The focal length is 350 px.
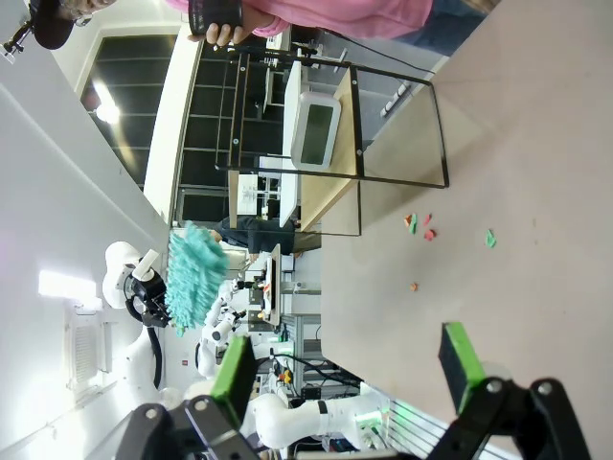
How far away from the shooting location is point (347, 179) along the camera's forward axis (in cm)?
52.5

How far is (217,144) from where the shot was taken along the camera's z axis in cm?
580.0

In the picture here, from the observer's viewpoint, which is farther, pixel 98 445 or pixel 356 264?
pixel 98 445

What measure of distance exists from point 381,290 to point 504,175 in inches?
16.39

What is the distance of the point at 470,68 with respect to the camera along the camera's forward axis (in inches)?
17.72

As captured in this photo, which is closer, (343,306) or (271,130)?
(343,306)

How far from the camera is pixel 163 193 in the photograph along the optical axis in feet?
17.477

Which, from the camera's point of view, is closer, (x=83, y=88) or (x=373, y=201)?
(x=373, y=201)

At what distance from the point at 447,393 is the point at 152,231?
5103 millimetres

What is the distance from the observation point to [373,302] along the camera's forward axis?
796mm

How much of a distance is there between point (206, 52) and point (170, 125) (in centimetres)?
172.9

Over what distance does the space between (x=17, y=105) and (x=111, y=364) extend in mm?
2742

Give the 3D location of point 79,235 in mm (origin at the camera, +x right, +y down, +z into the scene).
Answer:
(-1954, -50, 2674)

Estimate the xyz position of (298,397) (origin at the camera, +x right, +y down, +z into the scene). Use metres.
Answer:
(-0.016, 1.093, 2.282)

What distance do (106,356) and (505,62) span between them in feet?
12.672

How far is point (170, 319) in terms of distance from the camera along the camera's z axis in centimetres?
72.5

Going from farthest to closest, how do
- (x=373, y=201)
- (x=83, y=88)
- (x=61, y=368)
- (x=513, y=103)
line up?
(x=83, y=88) → (x=61, y=368) → (x=373, y=201) → (x=513, y=103)

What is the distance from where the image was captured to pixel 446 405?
1.542 feet

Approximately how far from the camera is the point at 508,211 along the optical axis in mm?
390

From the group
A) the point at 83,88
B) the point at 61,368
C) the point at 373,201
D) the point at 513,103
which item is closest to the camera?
the point at 513,103

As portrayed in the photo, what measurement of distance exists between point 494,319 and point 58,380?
2886 millimetres

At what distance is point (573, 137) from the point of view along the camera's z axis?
279mm

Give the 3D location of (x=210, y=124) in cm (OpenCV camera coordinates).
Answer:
(-159.2, -205.7, 579.2)
